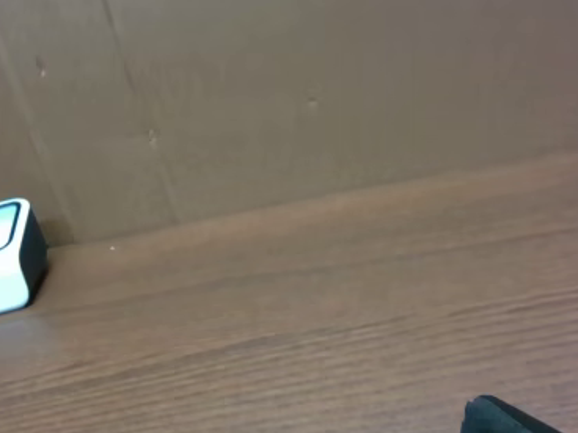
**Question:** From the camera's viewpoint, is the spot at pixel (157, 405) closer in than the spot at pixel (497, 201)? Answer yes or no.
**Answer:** yes

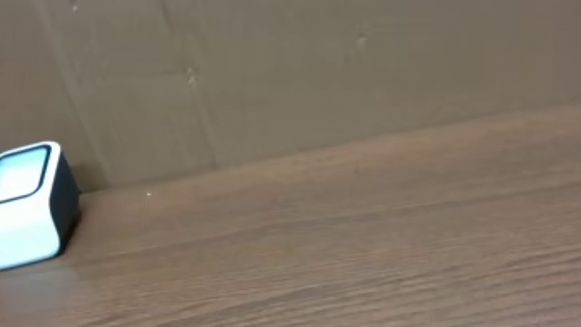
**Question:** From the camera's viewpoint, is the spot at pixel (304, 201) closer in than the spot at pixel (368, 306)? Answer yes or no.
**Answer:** no

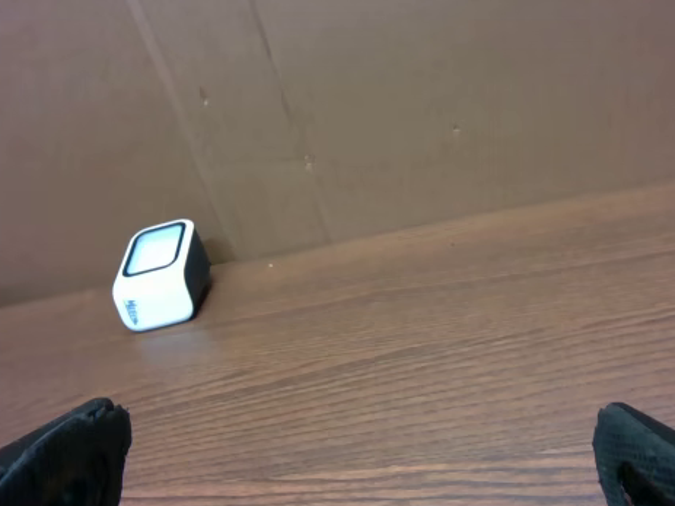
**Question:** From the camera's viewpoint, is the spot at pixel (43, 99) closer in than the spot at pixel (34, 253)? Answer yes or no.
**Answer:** yes

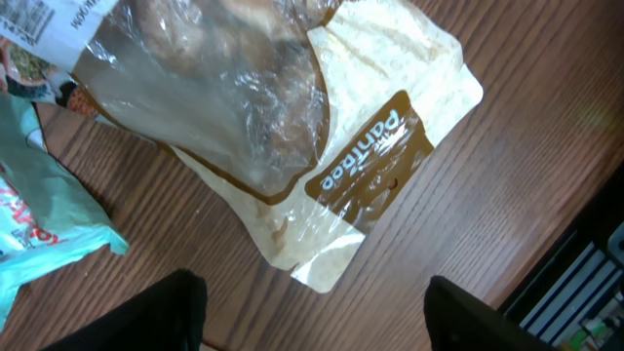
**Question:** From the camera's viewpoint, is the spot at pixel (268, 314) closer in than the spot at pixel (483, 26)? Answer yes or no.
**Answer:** no

